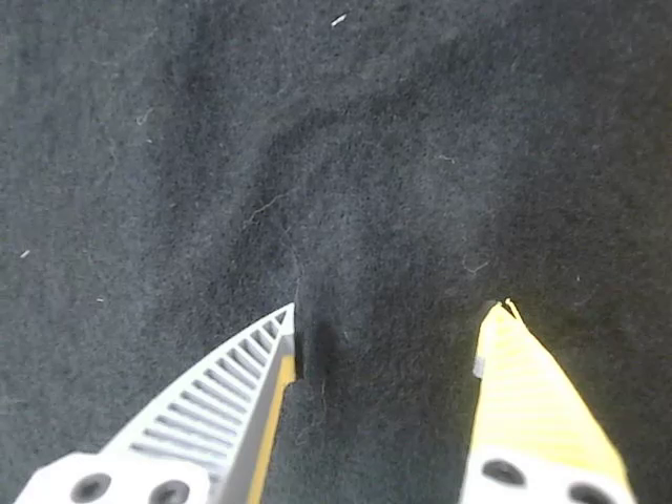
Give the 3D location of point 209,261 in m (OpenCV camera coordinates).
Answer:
(-0.034, 0.005, 0.140)

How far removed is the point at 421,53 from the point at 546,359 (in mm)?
86

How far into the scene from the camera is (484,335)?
0.416 feet

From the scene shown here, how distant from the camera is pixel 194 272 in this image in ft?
0.459

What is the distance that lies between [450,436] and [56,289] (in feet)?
0.405

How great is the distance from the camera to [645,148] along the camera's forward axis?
12.8 cm

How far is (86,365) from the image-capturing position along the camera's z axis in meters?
0.144

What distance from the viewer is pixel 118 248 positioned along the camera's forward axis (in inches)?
5.59

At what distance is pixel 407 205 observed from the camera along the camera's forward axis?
13.4 cm

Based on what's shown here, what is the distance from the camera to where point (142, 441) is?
0.082 meters

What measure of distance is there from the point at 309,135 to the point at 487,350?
74 millimetres

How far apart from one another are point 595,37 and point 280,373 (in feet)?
0.394

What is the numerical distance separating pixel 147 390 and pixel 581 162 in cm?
13.9

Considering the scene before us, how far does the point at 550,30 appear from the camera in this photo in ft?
0.425

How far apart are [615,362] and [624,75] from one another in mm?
78

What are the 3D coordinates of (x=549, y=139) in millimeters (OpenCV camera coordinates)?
(61, -29, 130)

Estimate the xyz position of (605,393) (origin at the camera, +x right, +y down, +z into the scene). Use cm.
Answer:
(7.7, 4.0, 13.1)

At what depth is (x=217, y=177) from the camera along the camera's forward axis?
0.139 m
